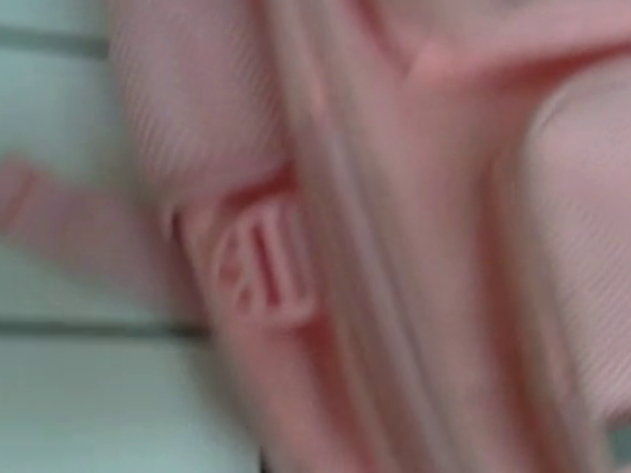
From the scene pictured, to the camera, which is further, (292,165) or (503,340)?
(292,165)

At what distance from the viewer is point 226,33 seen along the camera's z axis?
8.74 inches

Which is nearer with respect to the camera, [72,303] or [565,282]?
[565,282]

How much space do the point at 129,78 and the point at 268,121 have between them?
0.150 ft

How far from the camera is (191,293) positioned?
0.782ft

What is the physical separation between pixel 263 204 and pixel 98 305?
6.2 cm

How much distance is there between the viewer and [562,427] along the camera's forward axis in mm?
159

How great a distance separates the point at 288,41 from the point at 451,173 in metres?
0.057

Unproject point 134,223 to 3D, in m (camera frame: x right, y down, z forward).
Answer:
(-0.056, -0.004, 0.242)

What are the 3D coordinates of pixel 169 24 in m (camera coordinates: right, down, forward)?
(-0.042, -0.060, 0.227)

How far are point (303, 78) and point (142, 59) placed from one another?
51mm

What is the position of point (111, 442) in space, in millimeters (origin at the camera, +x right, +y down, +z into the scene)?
(-58, 59, 214)

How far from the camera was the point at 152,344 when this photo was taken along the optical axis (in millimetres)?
229

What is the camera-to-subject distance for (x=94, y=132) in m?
0.253

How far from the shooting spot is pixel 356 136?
19.7 centimetres

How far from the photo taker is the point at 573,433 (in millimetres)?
156

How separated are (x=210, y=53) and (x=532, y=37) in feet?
0.284

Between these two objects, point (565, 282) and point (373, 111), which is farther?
point (373, 111)

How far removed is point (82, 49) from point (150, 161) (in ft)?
0.224

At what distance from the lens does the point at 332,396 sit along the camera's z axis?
0.675 ft

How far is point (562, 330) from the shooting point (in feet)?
0.533
